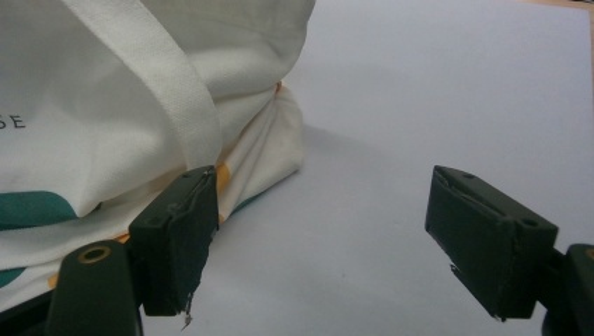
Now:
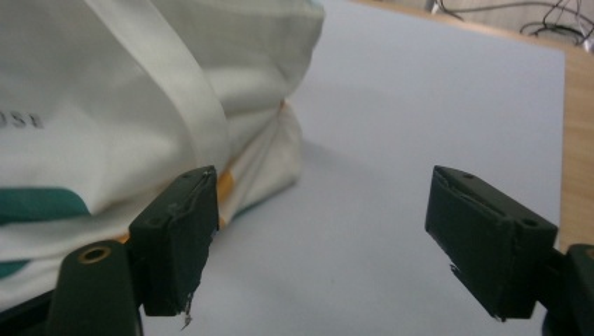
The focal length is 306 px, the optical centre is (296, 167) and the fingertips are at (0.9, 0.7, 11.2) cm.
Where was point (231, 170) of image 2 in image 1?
[227, 162]
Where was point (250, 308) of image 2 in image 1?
[253, 306]
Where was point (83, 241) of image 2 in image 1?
[75, 245]
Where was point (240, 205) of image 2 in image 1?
[239, 198]
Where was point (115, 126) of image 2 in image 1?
[98, 123]
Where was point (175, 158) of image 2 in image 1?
[161, 154]
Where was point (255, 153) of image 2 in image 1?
[252, 141]
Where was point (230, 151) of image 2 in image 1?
[223, 142]
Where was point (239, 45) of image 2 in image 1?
[226, 23]
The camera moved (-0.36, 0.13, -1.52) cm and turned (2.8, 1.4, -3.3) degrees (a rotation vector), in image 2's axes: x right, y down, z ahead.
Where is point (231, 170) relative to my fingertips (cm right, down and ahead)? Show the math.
Match in image 1: (227, 162)
Lens distortion: small
Without the rotation = (227, 162) rotated by (-2.8, -1.4, 3.3) degrees = (219, 173)
Disparity in x = 219 - 231 = -12 px
Pixels from centre = 219 - 296 = -77 px
Depth = (focal length * move right - pixels from centre * move ahead) / disparity = (306 * (-0.36) - (-77) * (-1.52)) / (-12) = (-110.16 - 117.04) / (-12) = -227.2 / (-12) = 18.9 cm
Right of the camera = (x - centre x) * depth / focal length = (231 - 296) * 18.9 / 306 = -4.0 cm
Down from the camera = (y - centre y) * depth / focal length = (170 - 167) * 18.9 / 306 = 0.2 cm
From the fingertips = (right, down, depth) - fingertips = (-4.0, 0.2, 18.9) - (0.9, 0.7, 11.2) = (-4.9, -0.5, 7.7) cm
Between the fingers? no
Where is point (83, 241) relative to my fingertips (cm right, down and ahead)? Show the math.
Match in image 1: (75, 245)
Lens distortion: small
Without the rotation = (75, 245) rotated by (-2.8, -1.4, 3.3) degrees = (56, 249)
Disparity in x = 56 - 83 = -27 px
Pixels from centre = 56 - 296 = -240 px
Depth = (focal length * move right - pixels from centre * move ahead) / disparity = (306 * (-0.36) - (-240) * (-1.52)) / (-27) = (-110.16 - 364.8) / (-27) = -474.96 / (-27) = 17.6 cm
Right of the camera ≈ -12.4 cm
Down from the camera ≈ 4.3 cm
From the fingertips = (right, down, depth) - fingertips = (-12.4, 4.3, 17.6) - (0.9, 0.7, 11.2) = (-13.3, 3.6, 6.4) cm
Between the fingers? no
